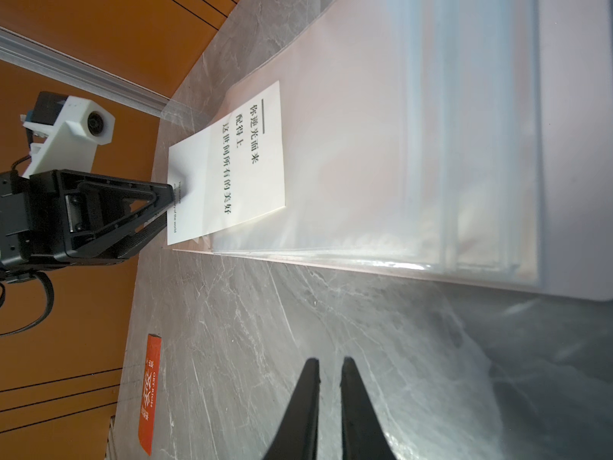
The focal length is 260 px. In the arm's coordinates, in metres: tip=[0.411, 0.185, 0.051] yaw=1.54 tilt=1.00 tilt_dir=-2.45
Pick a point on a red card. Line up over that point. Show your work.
Red card: at (153, 340)
Going straight down, the gripper lands at: (388, 354)
Gap right in the image ≈ -0.438 m
Gap up in the image ≈ -0.052 m (measured in the arm's xy plane; from this camera angle, the point appears above the landing spot)
Image right, in the arm's axes = (cos(yaw), sin(yaw)) = (cos(1.54), sin(1.54)) = (0.031, 1.000)
Image up, in the arm's axes = (-sin(yaw), cos(yaw)) = (-1.000, 0.031)
Move = gap right * image right + gap up * image up = -0.438 * (0.031, 1.000) + (-0.052) * (-1.000, 0.031) = (0.038, -0.440) m
Goal = tip + move = (0.411, 0.185) + (0.038, -0.440) = (0.449, -0.255) m
Length of the move = sqrt(0.038^2 + (-0.440)^2) = 0.442 m
Already lined up (within 0.02 m)? 0.442 >= 0.02, so no
